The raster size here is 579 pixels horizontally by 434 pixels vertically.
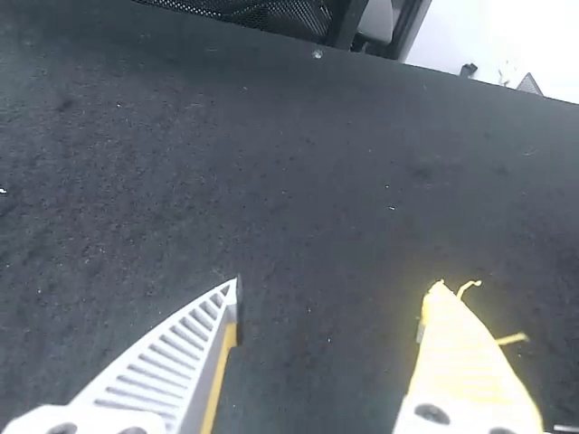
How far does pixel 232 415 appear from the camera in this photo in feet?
0.561

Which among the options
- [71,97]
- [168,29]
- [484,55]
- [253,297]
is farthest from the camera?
[484,55]

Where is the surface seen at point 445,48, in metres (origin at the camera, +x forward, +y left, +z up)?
(1.206, -0.485, 0.476)

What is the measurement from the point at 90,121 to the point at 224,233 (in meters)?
0.115

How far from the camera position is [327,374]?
188 millimetres

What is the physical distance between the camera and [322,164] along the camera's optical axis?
10.57 inches

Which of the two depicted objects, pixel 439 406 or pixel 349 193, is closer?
pixel 439 406

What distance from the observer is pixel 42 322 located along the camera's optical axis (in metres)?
0.179

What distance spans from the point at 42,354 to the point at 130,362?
11.3cm

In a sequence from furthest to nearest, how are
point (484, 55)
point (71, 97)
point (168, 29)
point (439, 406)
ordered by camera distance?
point (484, 55)
point (168, 29)
point (71, 97)
point (439, 406)

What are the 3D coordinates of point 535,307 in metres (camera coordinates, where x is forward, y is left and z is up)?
(0.234, -0.145, -0.054)

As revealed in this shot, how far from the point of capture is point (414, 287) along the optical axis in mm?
225

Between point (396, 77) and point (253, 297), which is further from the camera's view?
point (396, 77)

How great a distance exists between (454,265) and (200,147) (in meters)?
0.168

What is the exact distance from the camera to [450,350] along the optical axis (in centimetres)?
9.0

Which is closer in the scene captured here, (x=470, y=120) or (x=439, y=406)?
(x=439, y=406)

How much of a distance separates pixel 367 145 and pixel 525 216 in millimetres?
115

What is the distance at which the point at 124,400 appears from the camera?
77 millimetres

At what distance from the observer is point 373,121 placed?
1.015 ft

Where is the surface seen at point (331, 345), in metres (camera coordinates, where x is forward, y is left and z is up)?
(0.197, -0.025, -0.064)

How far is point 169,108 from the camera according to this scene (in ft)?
0.904

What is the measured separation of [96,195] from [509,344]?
233 millimetres

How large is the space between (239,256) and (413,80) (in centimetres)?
24.2
